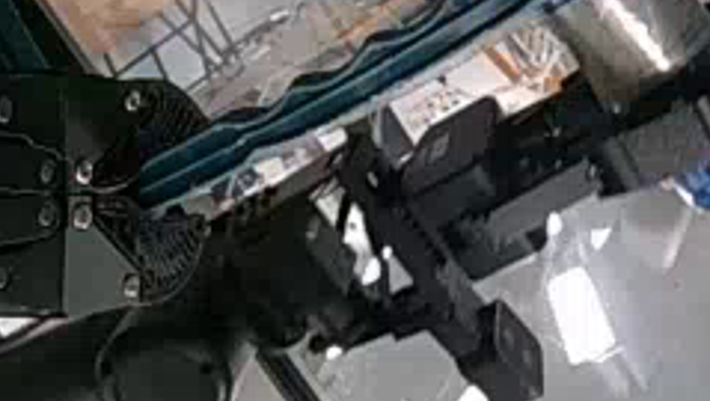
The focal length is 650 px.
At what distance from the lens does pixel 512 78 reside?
1.859 feet

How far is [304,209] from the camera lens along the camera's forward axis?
346 mm

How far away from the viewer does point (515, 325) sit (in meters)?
0.371

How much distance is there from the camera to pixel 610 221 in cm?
56.8

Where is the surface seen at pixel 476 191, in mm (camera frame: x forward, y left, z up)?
(276, -53, 4)

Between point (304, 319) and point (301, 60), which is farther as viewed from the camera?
point (301, 60)

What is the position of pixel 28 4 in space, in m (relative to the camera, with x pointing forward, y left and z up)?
(0.648, 0.314, 0.190)

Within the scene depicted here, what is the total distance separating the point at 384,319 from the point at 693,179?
176mm

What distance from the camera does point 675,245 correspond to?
0.552m

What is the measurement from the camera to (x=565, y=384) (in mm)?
624

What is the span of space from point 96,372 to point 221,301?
79 mm

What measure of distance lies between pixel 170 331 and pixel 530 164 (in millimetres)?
207

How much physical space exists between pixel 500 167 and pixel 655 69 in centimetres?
7.5

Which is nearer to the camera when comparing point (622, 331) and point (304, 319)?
point (304, 319)

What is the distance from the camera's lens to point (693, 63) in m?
0.230

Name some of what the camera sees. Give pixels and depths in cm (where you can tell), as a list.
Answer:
- teal basket handle (453, 40)
- blue-and-silver drink can (640, 19): 22.4 cm

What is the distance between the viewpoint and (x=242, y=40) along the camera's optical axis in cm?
68.3

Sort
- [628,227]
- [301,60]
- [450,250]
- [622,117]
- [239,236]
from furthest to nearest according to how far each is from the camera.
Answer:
[301,60]
[628,227]
[239,236]
[450,250]
[622,117]
